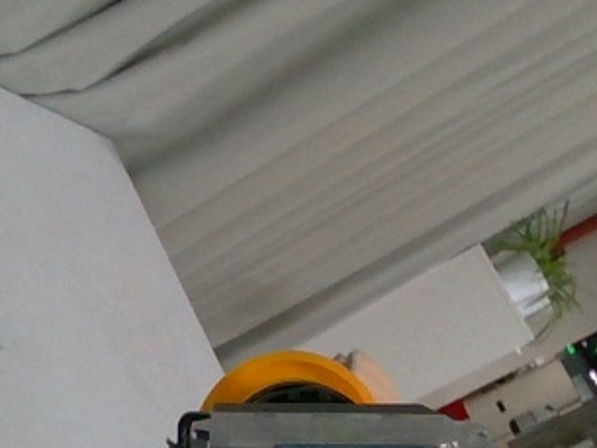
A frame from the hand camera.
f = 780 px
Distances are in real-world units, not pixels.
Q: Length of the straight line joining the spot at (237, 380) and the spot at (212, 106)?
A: It's about 90.9 centimeters.
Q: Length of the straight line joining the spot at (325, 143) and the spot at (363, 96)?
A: It's about 13.5 centimeters.
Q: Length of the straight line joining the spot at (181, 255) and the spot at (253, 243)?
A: It's about 17.1 centimeters.
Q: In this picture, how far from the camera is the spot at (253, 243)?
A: 141.0 centimeters or so.
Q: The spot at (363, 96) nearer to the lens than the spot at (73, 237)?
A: no
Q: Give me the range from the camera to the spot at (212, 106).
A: Estimated at 101.4 centimeters.
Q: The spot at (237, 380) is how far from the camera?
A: Looks like 12.9 centimeters.
